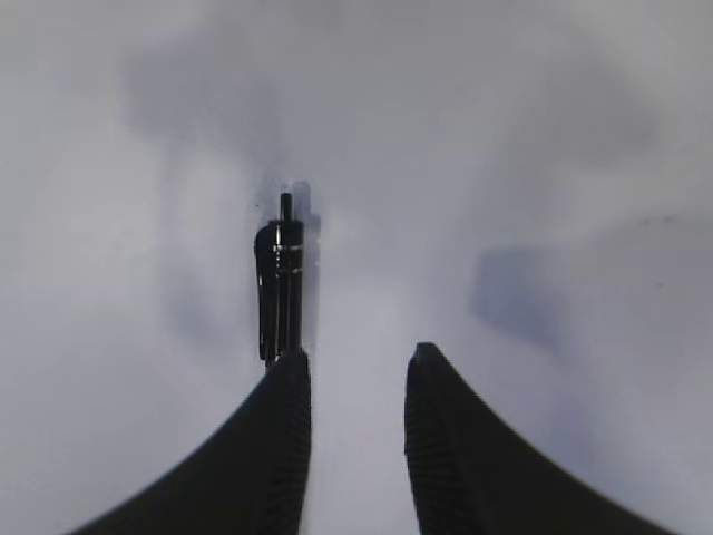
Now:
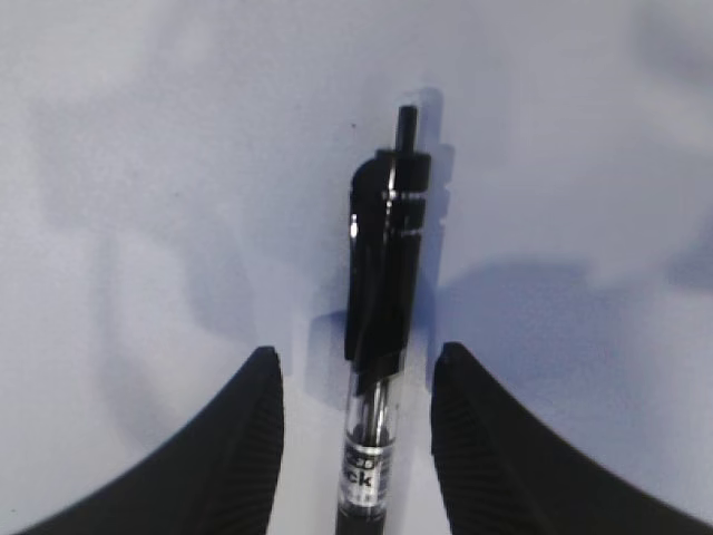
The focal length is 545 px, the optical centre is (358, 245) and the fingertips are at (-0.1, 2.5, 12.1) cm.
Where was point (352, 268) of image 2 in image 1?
[259, 296]
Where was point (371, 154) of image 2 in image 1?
[266, 223]
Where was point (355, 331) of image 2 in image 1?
[263, 337]
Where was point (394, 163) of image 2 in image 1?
[279, 228]
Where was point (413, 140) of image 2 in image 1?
[291, 214]
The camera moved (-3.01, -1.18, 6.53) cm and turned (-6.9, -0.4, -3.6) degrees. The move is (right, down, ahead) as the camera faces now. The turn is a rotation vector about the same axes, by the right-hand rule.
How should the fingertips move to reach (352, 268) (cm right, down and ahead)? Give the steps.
Match in image 1: (259, 296)
Lens distortion: small
Corrected for the turn = (259, 296) rotated by (6.9, 0.4, 3.6) degrees = (262, 224)
Parallax in x = 262 - 352 = -90 px
Pixels from centre = 262 - 358 = -96 px
Depth = (focal length · move right - pixels from centre · move ahead) / parallax = (545 · (-3.01) - (-96) · 6.53) / (-90) = (-1640.45 - (-626.88)) / (-90) = -1013.57 / (-90) = 11.3 cm
Right of the camera = (x - centre x) · depth / focal length = (352 - 358) · 11.3 / 545 = -0.1 cm
Down from the camera = (y - centre y) · depth / focal length = (268 - 245) · 11.3 / 545 = 0.5 cm
From the fingertips = (right, down, depth) - fingertips = (-0.1, 0.5, 11.3) - (-0.1, 2.5, 12.1) = (0.0, -2.0, -0.8) cm
If I closed now, would that point be between the fingertips? no
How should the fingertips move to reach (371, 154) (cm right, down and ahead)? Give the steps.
Match in image 1: (266, 223)
Lens distortion: small
Corrected for the turn = (266, 223) rotated by (6.9, 0.4, 3.6) degrees = (272, 151)
Parallax in x = 272 - 371 = -99 px
Pixels from centre = 272 - 358 = -86 px
Depth = (focal length · move right - pixels from centre · move ahead) / parallax = (545 · (-3.01) - (-86) · 6.53) / (-99) = (-1640.45 - (-561.58)) / (-99) = -1078.87 / (-99) = 10.9 cm
Right of the camera = (x - centre x) · depth / focal length = (371 - 358) · 10.9 / 545 = 0.3 cm
Down from the camera = (y - centre y) · depth / focal length = (154 - 245) · 10.9 / 545 = -1.8 cm
From the fingertips = (right, down, depth) - fingertips = (0.3, -1.8, 10.9) - (-0.1, 2.5, 12.1) = (0.4, -4.3, -1.2) cm
If I closed now, would that point be between the fingertips? no
